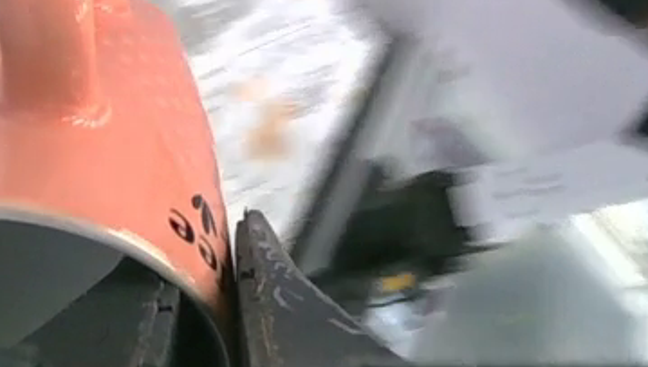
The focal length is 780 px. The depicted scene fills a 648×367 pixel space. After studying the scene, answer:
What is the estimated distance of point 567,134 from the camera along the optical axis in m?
1.057

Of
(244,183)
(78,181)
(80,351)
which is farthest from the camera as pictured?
(244,183)

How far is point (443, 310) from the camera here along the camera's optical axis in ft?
2.781

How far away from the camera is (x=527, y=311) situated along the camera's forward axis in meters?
0.954

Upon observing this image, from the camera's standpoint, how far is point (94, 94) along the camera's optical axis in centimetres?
10.9

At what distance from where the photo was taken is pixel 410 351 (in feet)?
2.597

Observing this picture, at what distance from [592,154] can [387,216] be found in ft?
0.588

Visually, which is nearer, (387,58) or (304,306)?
(304,306)

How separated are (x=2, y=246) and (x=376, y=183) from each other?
70.5 centimetres

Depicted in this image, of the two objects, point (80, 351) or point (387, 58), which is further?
point (387, 58)

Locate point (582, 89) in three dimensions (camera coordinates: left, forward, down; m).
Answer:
(-0.313, 0.997, -0.117)

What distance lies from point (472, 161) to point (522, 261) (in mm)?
133

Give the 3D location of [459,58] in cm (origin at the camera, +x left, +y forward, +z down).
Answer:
(-16.8, 100.4, -15.9)

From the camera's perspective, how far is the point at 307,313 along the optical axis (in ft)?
0.305

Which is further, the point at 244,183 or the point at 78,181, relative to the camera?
the point at 244,183

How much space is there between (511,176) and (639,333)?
571 millimetres

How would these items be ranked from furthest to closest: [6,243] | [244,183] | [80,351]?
[244,183], [6,243], [80,351]

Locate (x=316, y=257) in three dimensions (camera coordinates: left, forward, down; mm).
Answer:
(9, 744, 69)

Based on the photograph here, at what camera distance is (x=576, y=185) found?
62.0 centimetres

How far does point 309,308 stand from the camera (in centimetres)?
9.5

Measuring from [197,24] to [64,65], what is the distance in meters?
0.651

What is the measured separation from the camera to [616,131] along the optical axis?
3.400 ft

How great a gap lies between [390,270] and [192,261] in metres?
0.620
